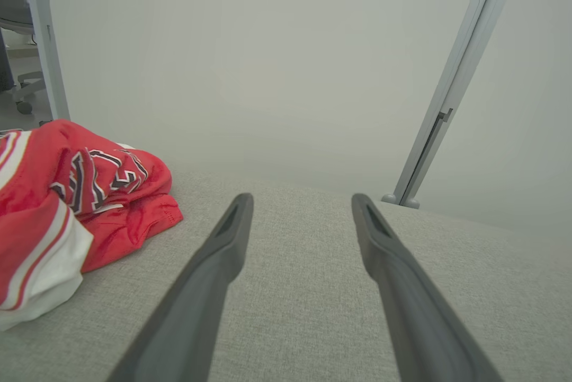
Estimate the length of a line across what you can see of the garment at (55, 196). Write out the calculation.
Actual size ≈ 13.4 cm
Edges: (36, 128), (80, 284)
Apparent size = √((80 - 36)² + (284 - 128)²) = 162 px
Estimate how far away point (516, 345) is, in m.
0.230
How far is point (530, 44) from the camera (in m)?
0.536
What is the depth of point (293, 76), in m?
0.616
